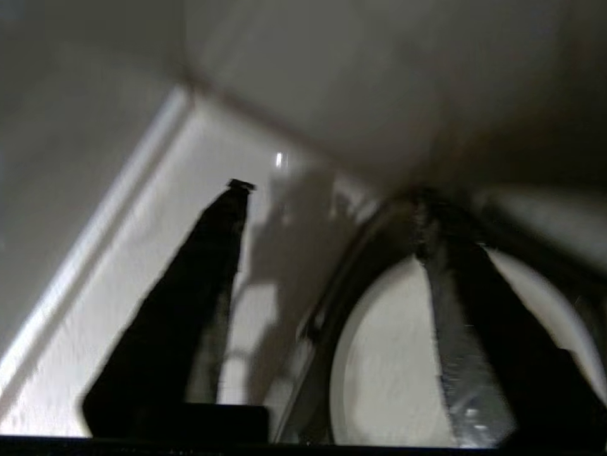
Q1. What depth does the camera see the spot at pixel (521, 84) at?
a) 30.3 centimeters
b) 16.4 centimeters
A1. a)

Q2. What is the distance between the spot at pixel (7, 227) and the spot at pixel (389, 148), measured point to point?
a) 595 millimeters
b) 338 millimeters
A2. b)

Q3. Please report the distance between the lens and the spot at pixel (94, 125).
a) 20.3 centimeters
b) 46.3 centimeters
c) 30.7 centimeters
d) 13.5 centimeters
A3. c)

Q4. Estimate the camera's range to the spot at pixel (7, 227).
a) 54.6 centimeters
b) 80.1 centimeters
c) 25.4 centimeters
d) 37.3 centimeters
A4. c)

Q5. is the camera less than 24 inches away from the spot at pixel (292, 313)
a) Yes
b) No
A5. a)

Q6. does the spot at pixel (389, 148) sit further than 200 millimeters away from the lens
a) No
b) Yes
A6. b)

